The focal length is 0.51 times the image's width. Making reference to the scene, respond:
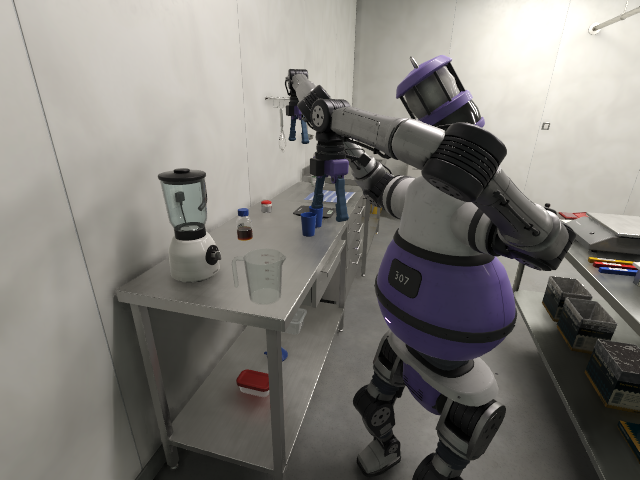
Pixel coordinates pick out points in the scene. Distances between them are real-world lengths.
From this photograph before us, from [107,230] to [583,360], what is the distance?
2.150 m

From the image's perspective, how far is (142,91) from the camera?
3.817 ft

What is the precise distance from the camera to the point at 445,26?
419.9cm

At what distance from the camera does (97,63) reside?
992 millimetres

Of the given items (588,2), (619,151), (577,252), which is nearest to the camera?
(577,252)

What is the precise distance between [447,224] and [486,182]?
34.1cm

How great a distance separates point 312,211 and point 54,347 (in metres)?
1.107

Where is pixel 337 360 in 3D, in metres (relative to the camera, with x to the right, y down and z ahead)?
(0.109, 0.751, 2.109)

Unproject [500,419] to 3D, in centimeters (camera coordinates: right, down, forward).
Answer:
(55.5, 55.2, 104.1)

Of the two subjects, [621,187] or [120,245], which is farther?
[621,187]

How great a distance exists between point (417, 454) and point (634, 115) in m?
4.801

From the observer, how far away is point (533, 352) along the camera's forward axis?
2.199m

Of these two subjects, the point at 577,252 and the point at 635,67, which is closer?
the point at 577,252

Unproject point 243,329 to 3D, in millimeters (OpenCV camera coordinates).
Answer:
(-487, 570, 2156)

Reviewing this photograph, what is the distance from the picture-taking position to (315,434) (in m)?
1.637

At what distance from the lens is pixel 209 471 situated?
146.7 centimetres

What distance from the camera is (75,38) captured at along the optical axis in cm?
92.2

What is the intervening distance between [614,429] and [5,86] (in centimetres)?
222.0

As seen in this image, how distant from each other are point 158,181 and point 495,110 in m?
4.473

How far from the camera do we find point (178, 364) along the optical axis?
1533 mm

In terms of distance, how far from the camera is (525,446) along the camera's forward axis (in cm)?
159.3

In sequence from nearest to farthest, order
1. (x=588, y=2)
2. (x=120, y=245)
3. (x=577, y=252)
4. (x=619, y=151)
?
1. (x=120, y=245)
2. (x=577, y=252)
3. (x=588, y=2)
4. (x=619, y=151)

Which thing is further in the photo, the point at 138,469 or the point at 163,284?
the point at 138,469
